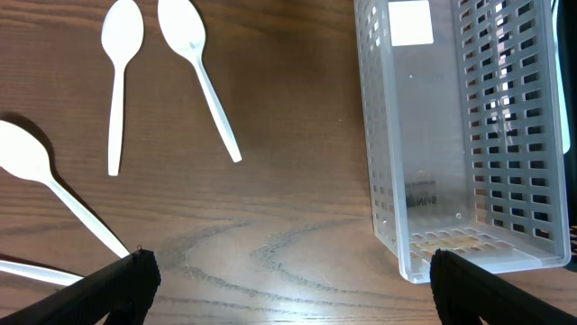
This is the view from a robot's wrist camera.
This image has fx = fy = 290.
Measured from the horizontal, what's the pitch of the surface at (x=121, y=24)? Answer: 1°
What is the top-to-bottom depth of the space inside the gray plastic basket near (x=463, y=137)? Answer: 10 centimetres
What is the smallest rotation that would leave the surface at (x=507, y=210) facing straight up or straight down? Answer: 85°
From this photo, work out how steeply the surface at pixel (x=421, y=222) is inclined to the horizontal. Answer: 2°
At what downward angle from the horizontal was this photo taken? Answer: 86°
